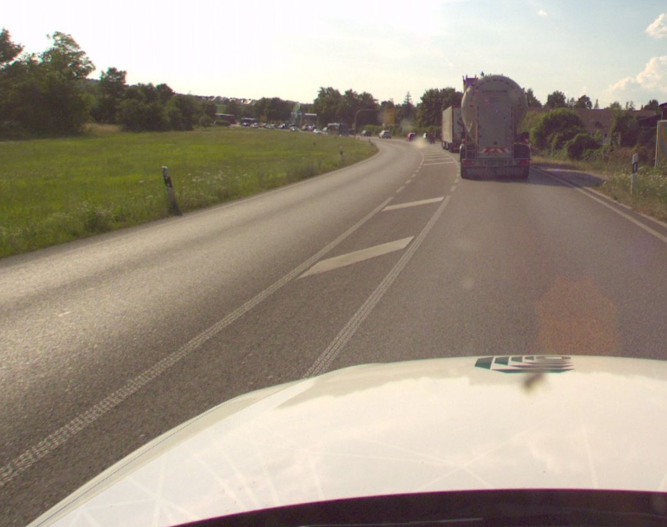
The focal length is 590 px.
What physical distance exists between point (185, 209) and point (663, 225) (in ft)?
35.2

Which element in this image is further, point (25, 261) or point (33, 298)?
point (25, 261)

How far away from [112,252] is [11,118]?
7888 cm

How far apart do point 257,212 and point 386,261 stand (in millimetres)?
6889

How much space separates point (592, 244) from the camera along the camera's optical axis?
768cm

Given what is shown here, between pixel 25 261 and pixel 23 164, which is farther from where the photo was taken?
pixel 23 164

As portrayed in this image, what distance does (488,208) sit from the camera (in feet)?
40.2

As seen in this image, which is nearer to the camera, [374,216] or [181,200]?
[374,216]

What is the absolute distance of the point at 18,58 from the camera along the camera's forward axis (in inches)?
3478

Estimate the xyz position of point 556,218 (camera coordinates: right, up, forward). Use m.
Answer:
(4.13, 0.72, 10.52)

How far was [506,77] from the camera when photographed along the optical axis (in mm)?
19807

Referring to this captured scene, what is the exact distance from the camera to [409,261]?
748 cm

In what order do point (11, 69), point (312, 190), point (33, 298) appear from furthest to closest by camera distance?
point (11, 69), point (312, 190), point (33, 298)

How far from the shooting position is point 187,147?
64026 mm

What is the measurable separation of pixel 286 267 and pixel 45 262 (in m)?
3.52

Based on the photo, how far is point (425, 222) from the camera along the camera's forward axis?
10599 mm

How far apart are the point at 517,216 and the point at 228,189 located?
32.8 feet

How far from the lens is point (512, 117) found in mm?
19658

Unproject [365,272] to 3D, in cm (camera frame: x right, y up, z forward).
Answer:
(41, -10, 705)

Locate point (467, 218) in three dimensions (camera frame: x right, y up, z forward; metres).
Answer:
(2.47, 0.74, 10.82)

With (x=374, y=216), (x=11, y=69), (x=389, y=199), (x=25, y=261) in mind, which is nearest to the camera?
(x=25, y=261)

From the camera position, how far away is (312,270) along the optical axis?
7345 mm

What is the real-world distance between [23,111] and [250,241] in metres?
78.5
